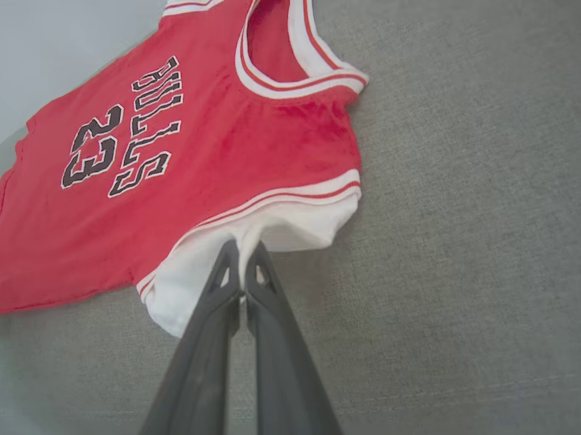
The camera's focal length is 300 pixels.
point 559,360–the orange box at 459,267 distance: Orange box not found
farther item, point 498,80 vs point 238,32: Point 238,32
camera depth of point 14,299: 22 cm
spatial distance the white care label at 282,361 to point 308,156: Not visible
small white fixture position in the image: Not visible
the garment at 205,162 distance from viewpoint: 21 cm
